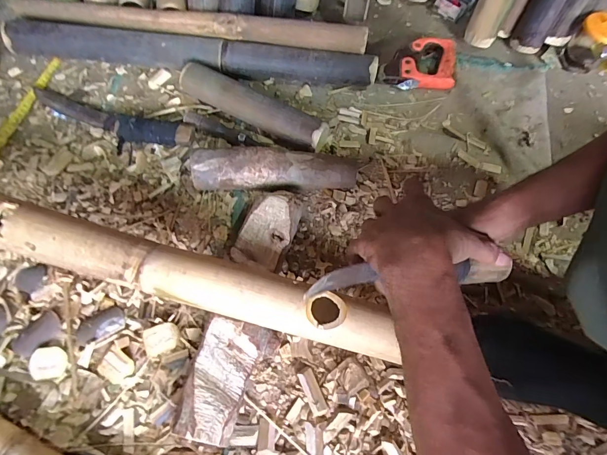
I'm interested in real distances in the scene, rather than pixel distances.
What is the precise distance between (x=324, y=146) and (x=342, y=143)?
3.1cm

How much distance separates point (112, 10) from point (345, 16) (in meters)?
0.42

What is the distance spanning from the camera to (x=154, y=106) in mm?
621

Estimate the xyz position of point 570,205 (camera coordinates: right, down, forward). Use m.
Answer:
(0.260, -0.022, 0.345)

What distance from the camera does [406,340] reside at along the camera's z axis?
0.26m

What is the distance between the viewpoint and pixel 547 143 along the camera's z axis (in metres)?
0.65

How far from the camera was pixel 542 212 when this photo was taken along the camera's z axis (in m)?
0.35

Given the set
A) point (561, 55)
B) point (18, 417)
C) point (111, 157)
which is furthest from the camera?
point (561, 55)

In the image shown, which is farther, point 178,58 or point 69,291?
point 178,58

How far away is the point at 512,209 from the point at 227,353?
0.35m

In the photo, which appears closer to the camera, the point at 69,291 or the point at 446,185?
the point at 69,291

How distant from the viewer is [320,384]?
1.523 feet

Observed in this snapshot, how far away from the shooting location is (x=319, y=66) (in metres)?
0.62

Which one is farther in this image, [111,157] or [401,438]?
[111,157]

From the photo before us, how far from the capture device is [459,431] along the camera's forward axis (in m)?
0.21

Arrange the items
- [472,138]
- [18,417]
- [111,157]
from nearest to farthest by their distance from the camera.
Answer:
1. [18,417]
2. [111,157]
3. [472,138]

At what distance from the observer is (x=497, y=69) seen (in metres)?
0.71

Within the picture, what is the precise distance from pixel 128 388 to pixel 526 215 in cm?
50.1

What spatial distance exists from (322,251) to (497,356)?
0.856 ft

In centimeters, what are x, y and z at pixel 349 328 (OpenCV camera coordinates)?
(5.4, 11.8, 41.3)

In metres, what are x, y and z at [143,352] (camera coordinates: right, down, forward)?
(-0.209, 0.163, 0.462)

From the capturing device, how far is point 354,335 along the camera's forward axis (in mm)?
415

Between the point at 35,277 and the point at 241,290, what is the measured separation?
1.001 ft
